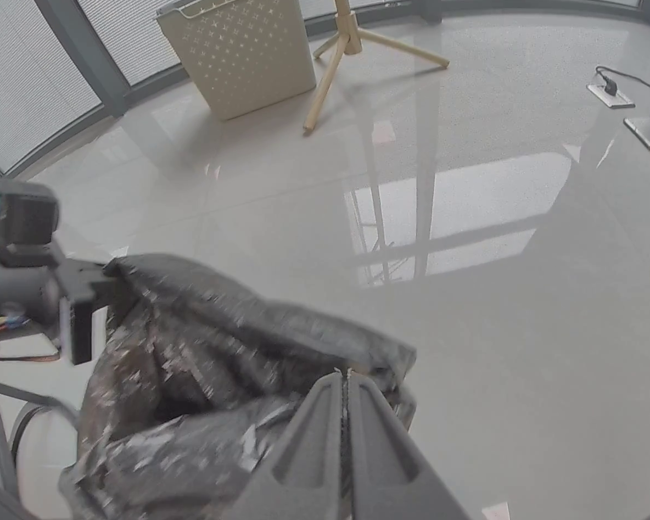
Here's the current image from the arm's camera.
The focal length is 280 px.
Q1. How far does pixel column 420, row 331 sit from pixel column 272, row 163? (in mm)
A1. 470 millimeters

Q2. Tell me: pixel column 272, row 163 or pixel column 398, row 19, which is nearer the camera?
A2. pixel column 272, row 163

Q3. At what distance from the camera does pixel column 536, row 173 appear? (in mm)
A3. 440 millimeters

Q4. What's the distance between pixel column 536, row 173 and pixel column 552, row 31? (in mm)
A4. 895 millimeters

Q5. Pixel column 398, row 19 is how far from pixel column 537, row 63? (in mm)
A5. 617 millimeters

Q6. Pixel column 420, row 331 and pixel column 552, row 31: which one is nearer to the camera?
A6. pixel column 420, row 331

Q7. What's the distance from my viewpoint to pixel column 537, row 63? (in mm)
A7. 601 millimeters

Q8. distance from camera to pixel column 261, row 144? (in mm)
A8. 664 millimeters

